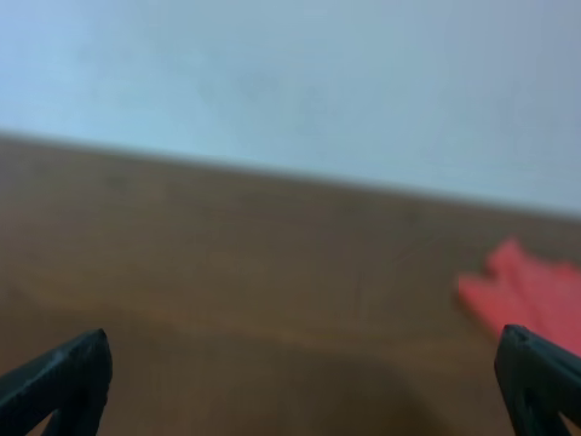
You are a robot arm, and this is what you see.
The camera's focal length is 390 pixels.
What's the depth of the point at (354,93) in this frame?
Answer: roughly 566 millimeters
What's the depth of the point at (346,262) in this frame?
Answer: roughly 433 millimeters
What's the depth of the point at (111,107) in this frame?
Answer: roughly 636 millimeters
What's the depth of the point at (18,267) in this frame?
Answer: roughly 381 millimeters
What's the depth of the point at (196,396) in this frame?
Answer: roughly 277 millimeters
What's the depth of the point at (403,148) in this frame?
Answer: roughly 590 millimeters
